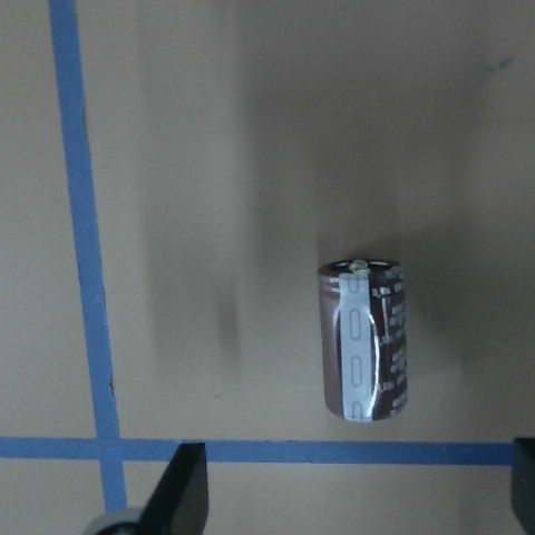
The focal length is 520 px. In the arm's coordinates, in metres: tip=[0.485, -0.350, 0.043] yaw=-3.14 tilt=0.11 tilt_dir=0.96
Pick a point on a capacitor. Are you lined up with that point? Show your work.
Capacitor: at (362, 314)
Spot straight below the gripper: (354, 429)
Error right in the image ≈ 0.002 m
Error up in the image ≈ 0.040 m
Image right, in the arm's axes = (cos(yaw), sin(yaw)) = (cos(-3.14), sin(-3.14)) = (-1.000, -0.002)
Image up, in the arm's axes = (-sin(yaw), cos(yaw)) = (0.002, -1.000)
Move = error right · image right + error up · image up = 0.002 · (-1.000, -0.002) + 0.040 · (0.002, -1.000) = (-0.002, -0.040) m
Target = tip + move = (0.485, -0.350) + (-0.002, -0.040) = (0.483, -0.390) m
Distance to move = √((-0.002)² + (-0.040)²) = 0.040 m
Lined up (within 0.02 m)? 0.040 ≥ 0.02, so no
